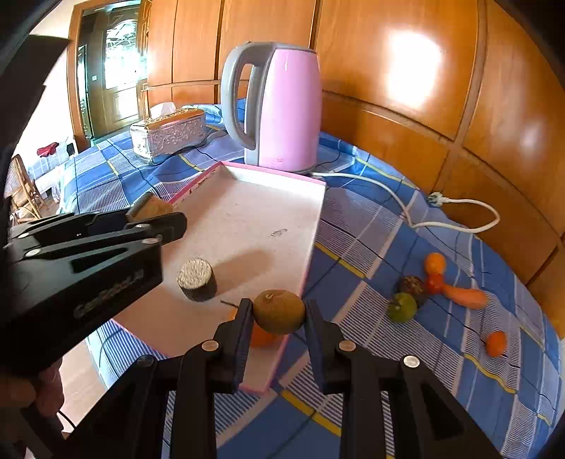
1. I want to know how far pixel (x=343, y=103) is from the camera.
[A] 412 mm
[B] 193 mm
A
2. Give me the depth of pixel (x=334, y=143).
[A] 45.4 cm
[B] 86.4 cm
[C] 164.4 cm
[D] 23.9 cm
A
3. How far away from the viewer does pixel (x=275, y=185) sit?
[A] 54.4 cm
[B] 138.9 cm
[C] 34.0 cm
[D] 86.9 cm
C
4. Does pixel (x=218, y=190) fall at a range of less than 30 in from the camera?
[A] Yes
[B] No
A
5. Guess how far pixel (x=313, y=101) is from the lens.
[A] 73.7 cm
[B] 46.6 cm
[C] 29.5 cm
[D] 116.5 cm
C
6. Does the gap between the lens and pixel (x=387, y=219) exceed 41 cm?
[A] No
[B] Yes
A
